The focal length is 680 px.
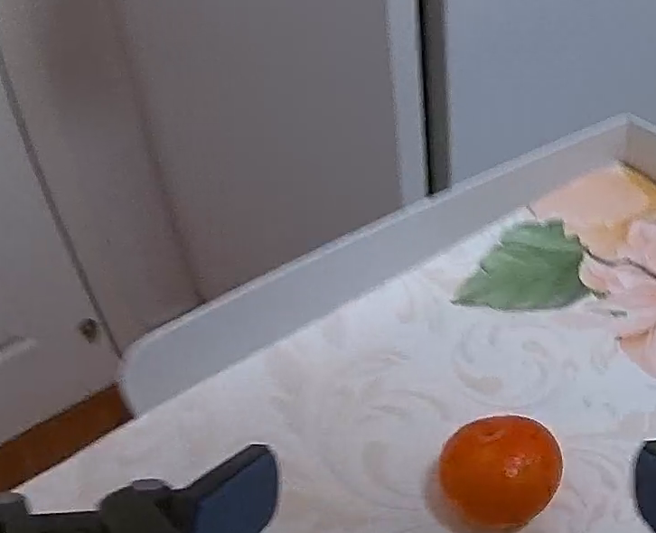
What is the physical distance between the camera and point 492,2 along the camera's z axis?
1.113 feet

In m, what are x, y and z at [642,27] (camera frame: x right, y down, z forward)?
(0.215, -0.173, 0.419)

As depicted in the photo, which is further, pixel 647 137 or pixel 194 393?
pixel 647 137

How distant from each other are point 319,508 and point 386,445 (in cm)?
3.4

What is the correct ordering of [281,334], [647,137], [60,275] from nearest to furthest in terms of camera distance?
[281,334] → [647,137] → [60,275]

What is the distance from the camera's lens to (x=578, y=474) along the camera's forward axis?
211 millimetres

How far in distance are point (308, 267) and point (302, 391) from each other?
0.159 ft

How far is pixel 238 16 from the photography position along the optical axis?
50.3 cm

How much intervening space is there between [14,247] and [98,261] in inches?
6.56

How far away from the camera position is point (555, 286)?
0.933ft

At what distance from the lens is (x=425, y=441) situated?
23.3 cm

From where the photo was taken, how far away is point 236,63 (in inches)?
21.76

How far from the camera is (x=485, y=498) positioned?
18.7 centimetres

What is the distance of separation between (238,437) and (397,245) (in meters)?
0.104

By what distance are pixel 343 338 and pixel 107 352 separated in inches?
44.03

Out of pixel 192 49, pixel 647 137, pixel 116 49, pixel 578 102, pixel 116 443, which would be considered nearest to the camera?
pixel 116 443

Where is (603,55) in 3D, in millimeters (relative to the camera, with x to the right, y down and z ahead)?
(179, -145, 411)

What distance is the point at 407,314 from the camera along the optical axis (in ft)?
0.925

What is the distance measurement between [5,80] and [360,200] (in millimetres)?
769

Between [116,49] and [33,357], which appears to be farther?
[33,357]

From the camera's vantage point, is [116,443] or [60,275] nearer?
[116,443]

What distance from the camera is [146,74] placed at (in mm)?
913

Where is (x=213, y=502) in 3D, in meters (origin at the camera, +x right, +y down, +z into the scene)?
(-0.022, 0.042, 0.117)
